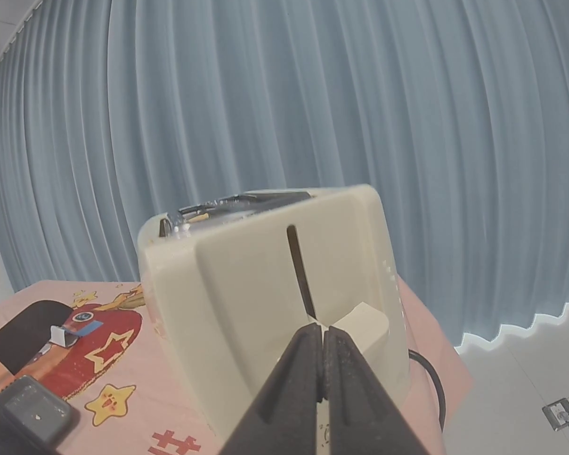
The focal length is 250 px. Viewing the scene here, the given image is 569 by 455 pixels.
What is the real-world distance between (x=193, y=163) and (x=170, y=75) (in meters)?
0.400

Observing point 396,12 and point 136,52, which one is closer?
point 396,12

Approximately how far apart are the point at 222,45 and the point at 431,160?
906mm

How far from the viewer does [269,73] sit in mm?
781

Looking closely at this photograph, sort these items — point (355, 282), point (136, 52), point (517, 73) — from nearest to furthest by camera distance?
point (355, 282) < point (517, 73) < point (136, 52)

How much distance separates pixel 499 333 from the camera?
33.70 inches

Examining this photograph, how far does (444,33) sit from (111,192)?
1.591 metres

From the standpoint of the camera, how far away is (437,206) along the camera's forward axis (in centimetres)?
76.8

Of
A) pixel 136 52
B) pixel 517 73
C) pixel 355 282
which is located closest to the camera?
pixel 355 282

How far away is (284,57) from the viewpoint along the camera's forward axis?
0.783m

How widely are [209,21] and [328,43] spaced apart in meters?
0.493

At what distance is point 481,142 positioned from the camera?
2.135ft

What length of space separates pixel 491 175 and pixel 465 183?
10.6 cm

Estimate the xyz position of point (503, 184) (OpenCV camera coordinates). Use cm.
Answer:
(78.1, -14.1, 65.4)

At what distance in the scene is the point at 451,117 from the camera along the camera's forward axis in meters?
0.652

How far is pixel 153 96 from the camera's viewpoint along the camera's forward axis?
96.1cm

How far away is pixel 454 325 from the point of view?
89.4cm

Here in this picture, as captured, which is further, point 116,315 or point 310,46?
point 310,46

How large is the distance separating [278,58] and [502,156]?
894 mm

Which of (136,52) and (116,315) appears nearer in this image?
(116,315)

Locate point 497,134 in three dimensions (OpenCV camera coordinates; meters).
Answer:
(0.721, -0.312, 0.603)

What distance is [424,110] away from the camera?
2.246ft

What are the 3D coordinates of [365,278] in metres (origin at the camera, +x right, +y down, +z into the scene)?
(0.037, 0.025, 0.110)
